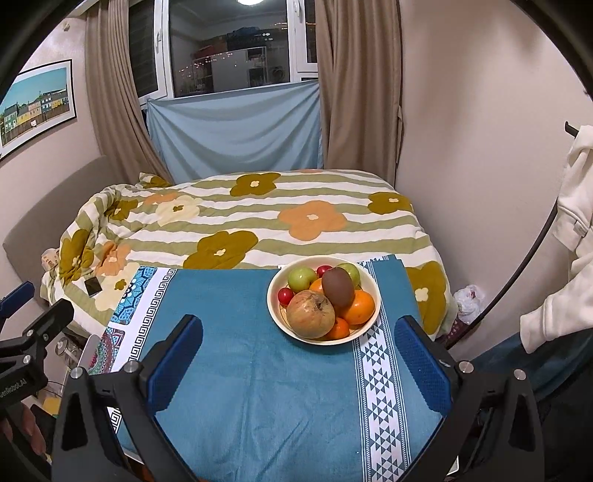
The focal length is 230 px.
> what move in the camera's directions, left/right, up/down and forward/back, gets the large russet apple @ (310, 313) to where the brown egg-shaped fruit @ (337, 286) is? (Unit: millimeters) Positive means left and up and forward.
[-44, +31, +39]
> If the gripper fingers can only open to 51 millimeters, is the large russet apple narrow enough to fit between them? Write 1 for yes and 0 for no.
0
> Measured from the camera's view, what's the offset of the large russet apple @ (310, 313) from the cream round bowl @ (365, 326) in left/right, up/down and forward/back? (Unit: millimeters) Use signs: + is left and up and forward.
[+91, +35, -37]
